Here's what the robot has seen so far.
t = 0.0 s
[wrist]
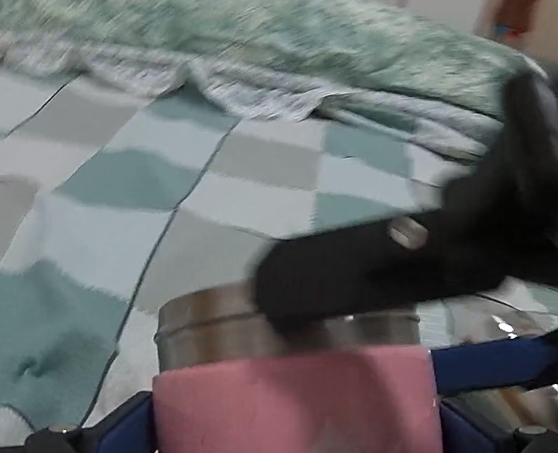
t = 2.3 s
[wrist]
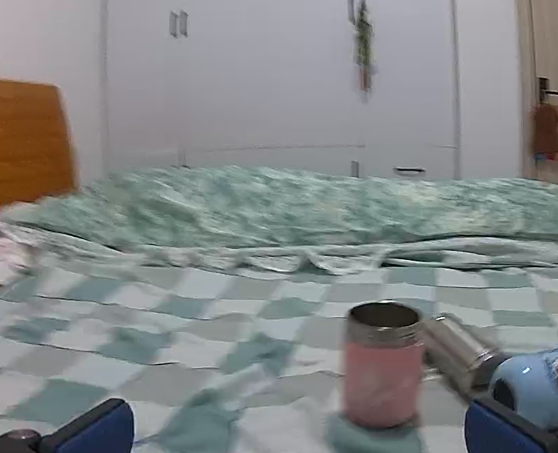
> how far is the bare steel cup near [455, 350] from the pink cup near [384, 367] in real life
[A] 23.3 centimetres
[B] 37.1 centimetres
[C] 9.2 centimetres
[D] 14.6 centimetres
D
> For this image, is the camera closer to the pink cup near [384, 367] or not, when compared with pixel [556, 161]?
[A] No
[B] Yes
B
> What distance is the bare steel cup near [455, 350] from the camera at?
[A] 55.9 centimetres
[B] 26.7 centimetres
A
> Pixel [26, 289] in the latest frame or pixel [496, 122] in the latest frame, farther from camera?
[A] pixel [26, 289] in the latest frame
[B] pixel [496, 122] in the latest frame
B
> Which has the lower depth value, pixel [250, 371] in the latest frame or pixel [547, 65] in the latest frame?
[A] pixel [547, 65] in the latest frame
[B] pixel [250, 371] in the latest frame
B
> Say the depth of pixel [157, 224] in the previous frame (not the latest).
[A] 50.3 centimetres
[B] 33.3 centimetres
B
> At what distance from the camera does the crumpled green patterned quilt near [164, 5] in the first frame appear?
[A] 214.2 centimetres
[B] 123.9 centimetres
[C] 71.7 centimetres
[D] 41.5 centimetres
C
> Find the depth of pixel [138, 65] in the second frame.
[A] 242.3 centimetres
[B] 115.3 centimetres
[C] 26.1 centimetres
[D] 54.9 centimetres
A
